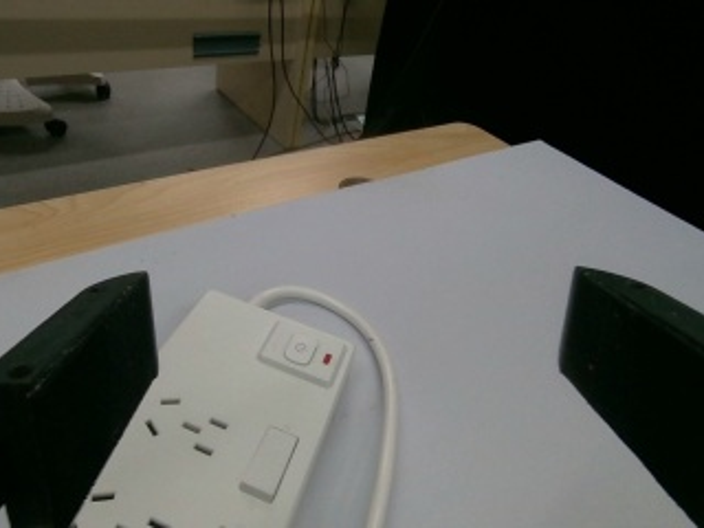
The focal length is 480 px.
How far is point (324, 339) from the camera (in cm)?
24.2
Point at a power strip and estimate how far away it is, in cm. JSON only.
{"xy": [212, 456], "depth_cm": 18.9}
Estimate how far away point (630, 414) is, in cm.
8.0
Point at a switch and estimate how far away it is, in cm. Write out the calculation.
Pixel: (265, 474)
Edge pixels: (254, 496), (282, 431)
Size in pixels = √((282 − 254)² + (496 − 431)²) = 71 px
Actual size ≈ 2.8 cm
Depth = focal length × actual size / size in pixels = 480 × 2.8 / 71 = 18.9 cm
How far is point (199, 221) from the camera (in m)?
0.374
